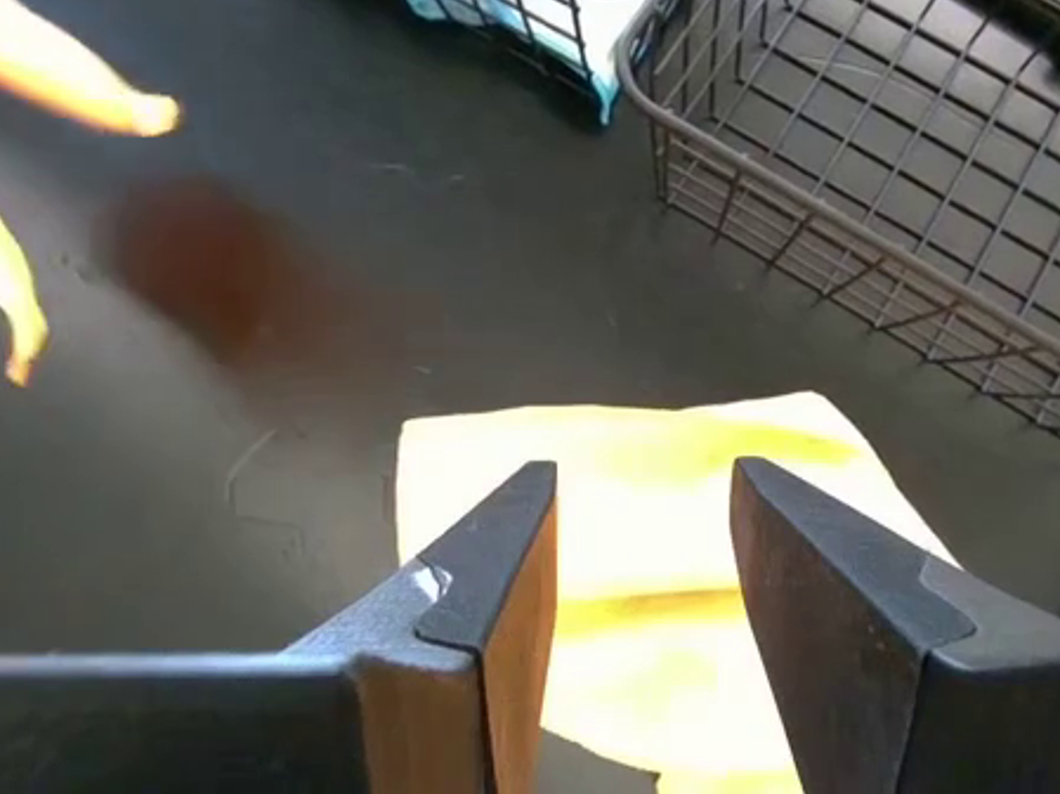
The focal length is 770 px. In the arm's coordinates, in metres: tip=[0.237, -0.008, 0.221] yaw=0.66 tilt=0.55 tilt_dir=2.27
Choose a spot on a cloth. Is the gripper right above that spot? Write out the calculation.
Cloth: at (631, 542)
Where the gripper would land: (629, 512)
Gap right in the image ≈ 0.001 m
Gap up in the image ≈ -0.012 m
Image right, in the arm's axes = (cos(yaw), sin(yaw)) = (cos(0.66), sin(0.66)) = (0.790, 0.613)
Image up, in the arm's axes = (-sin(yaw), cos(yaw)) = (-0.613, 0.790)
Move = gap right × image right + gap up × image up = 0.001 × (0.790, 0.613) + (-0.012) × (-0.613, 0.790) = (0.008, -0.009) m
Target = tip + move = (0.237, -0.008) + (0.008, -0.009) = (0.245, -0.017) m
Distance to move = √(0.008² + (-0.009)²) = 0.012 m
Lined up (within 0.02 m)? 0.012 < 0.02, so yes
